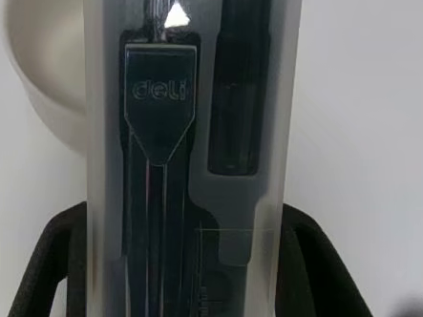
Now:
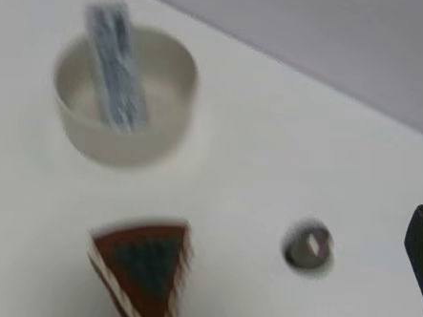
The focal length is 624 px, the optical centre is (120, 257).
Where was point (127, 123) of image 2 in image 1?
hidden
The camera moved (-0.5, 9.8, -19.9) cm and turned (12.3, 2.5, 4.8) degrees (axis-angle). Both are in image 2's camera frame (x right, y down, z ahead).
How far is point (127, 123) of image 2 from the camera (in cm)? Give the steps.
Same point in image 1: hidden, so can't triangulate
Depth ≈ 52.6 cm
